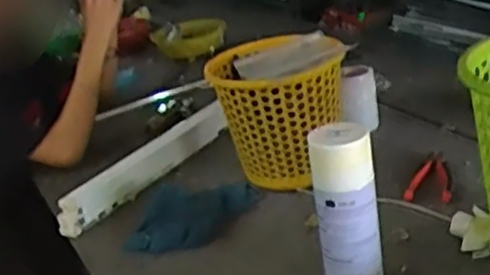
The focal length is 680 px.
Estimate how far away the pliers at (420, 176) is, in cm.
101.8
